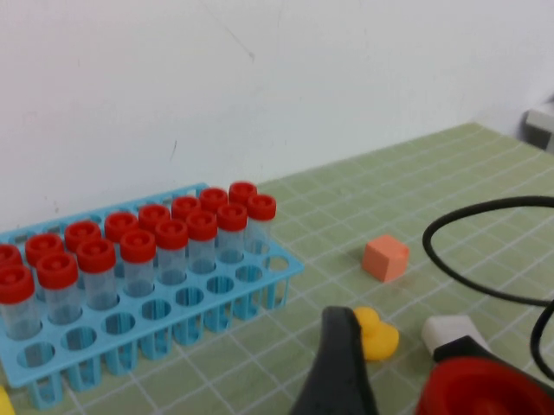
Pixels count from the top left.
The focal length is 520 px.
1. Can you see whether the spot at pixel column 135, row 338 or the spot at pixel column 367, row 238 is farther from the camera?
The spot at pixel column 367, row 238.
2. how far between the spot at pixel column 135, row 338 and the spot at pixel column 367, row 238
A rough figure will do.
~35 cm.
3. What's the distance from my viewpoint to the spot at pixel column 122, row 148? A rough figure will do.
~60 cm.
4. How far is the spot at pixel column 343, row 63 from where the picture was taken? A rough figure will do.
~77 cm.
5. Give the depth of the spot at pixel column 386, row 248 relative to the camera. A rough figure will do.
~60 cm.
6. I'd like the distance from the camera to the spot at pixel column 29, row 46. A rough figure will do.
~49 cm.
